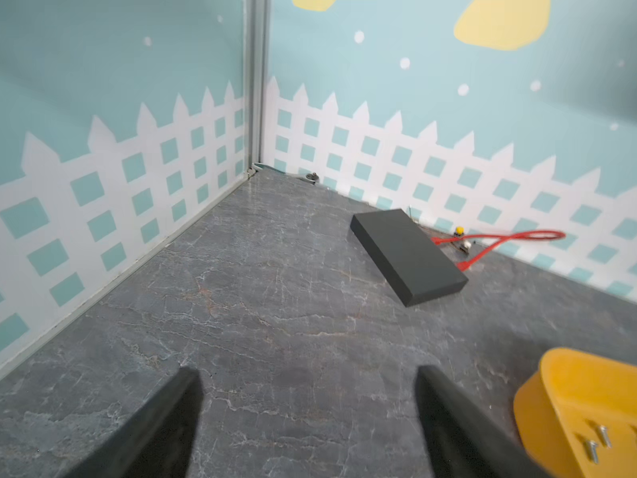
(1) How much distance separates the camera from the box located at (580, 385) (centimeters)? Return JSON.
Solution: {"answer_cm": 28.5}
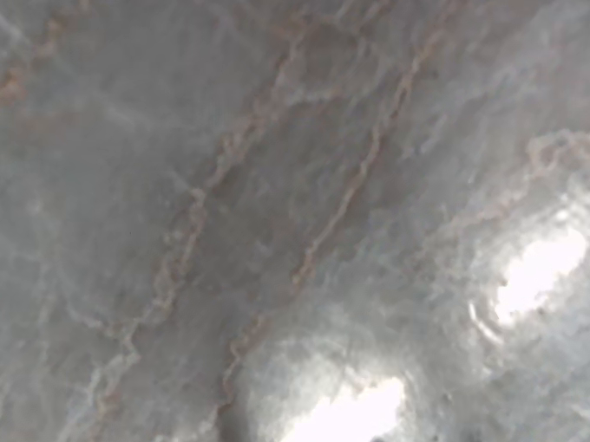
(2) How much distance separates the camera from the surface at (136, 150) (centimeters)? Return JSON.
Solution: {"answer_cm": 8.2}
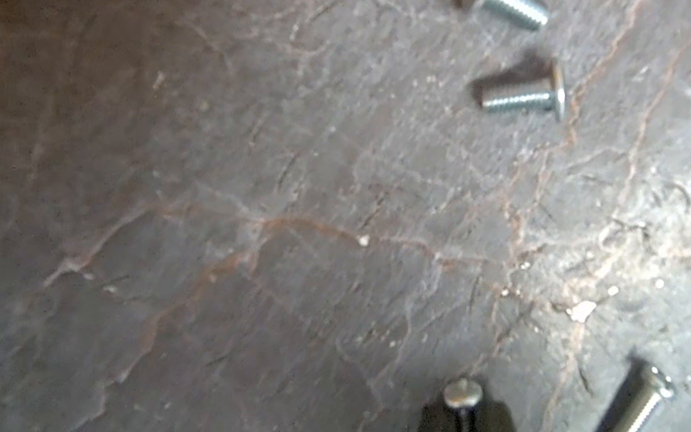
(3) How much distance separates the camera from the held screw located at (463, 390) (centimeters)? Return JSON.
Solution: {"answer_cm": 9.5}
